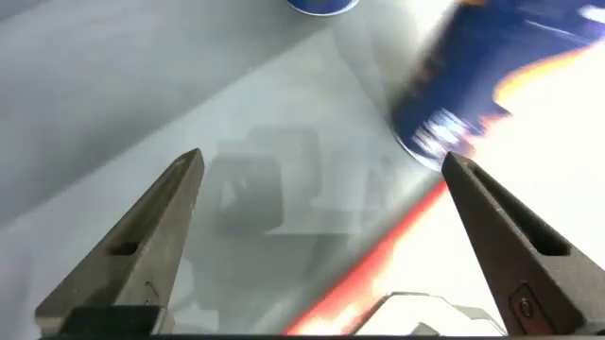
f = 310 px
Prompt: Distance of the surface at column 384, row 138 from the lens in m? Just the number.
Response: 0.213

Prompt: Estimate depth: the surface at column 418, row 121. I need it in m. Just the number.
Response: 0.187

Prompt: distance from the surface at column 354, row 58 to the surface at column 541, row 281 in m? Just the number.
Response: 0.202

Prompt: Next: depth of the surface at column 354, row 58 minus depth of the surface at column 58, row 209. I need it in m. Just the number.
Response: 0.049

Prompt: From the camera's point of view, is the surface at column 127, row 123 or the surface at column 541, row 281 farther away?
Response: surface at column 127, row 123

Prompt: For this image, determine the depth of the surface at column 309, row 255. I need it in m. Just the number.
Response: 0.181

